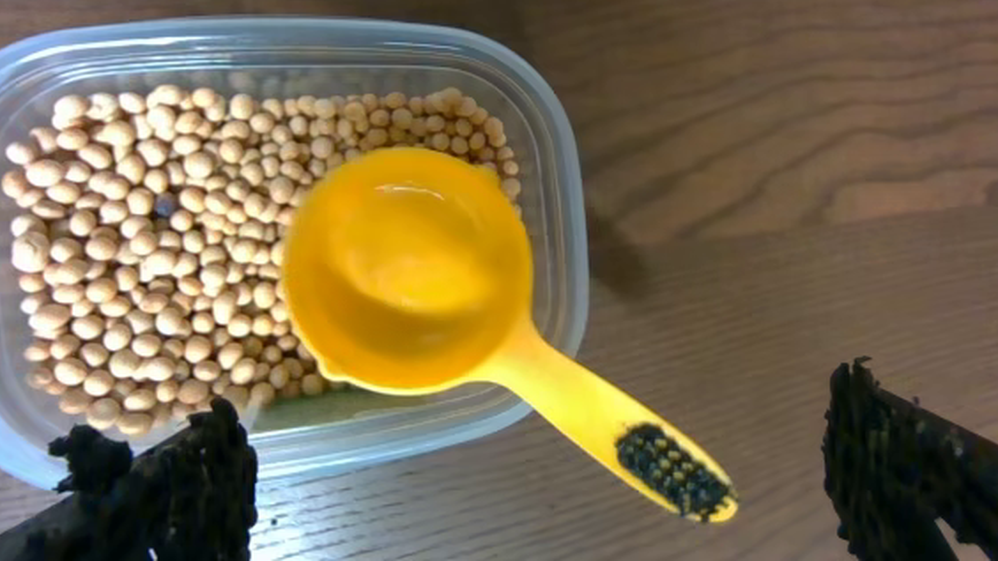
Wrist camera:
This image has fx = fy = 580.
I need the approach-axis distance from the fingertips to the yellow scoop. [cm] 6.9
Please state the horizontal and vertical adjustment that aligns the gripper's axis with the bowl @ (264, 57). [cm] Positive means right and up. (-6.9, 5.2)
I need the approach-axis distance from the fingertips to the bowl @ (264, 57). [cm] 8.7
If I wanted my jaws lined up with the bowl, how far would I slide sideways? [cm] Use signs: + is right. -6.9
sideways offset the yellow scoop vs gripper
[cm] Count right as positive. -3.1
